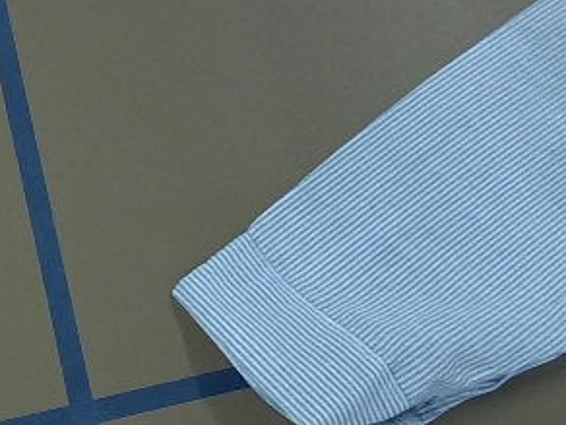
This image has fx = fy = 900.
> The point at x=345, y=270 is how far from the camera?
~39.8 cm
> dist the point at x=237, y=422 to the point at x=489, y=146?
~17.0 cm
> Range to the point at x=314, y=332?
~37.9 cm
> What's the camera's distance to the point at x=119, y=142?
~39.4 cm
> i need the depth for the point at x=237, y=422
~37.7 cm
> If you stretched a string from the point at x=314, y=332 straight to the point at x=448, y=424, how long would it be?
~7.3 cm
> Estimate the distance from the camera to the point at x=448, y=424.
~39.8 cm
